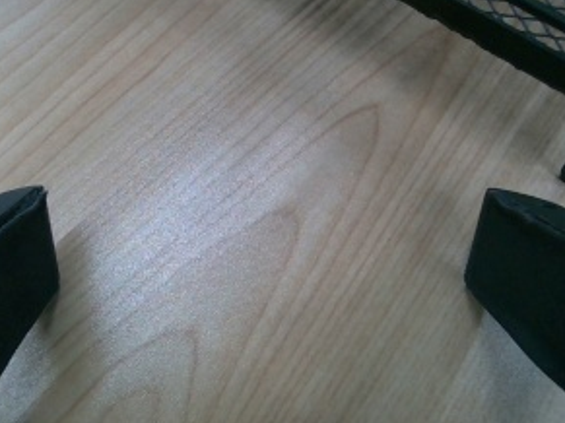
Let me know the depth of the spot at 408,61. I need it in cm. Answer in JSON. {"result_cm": 13.3}
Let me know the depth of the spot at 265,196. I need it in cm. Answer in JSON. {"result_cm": 11.1}
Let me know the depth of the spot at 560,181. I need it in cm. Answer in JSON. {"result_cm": 12.3}
